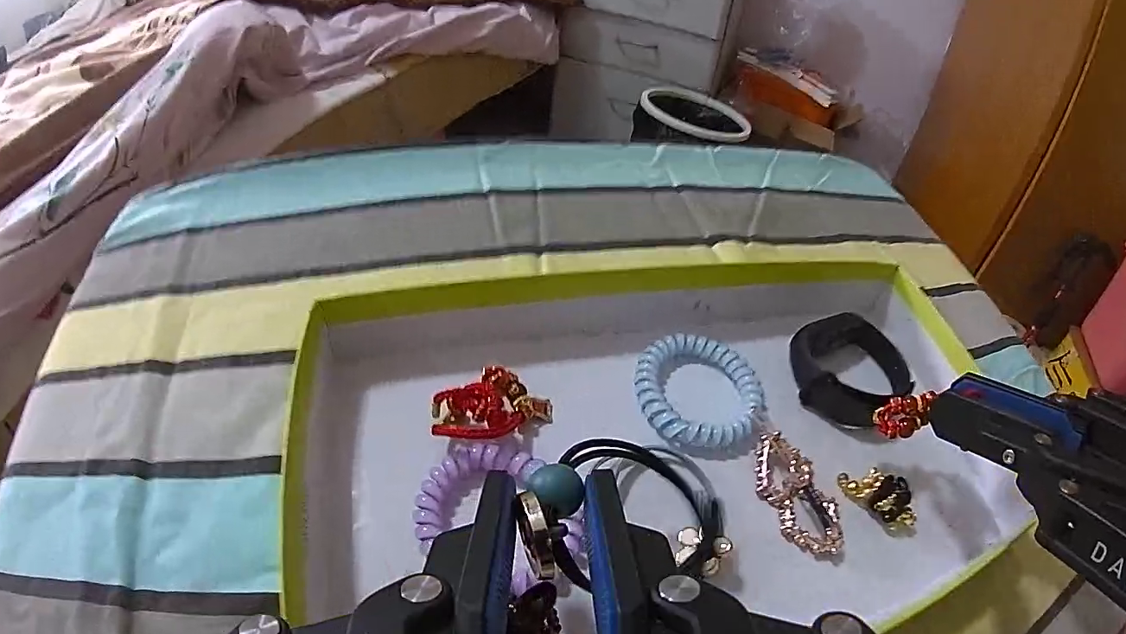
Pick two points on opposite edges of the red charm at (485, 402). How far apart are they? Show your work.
Physical size ≈ 1.9 cm
Edge pixels: (479, 380), (497, 437)
Apparent size = sqrt((497 - 479)^2 + (437 - 380)^2) = 60 px
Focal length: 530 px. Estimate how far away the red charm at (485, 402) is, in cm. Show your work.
Depth = focal length * physical size / apparent size = 530 * 1.9 / 60 = 16.8 cm
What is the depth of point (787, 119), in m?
1.225
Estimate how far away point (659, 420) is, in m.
0.188
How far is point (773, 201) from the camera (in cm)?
31.8
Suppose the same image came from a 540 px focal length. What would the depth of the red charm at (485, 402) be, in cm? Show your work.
Depth = focal length * physical size / apparent size = 540 * 1.9 / 60 = 17.1 cm
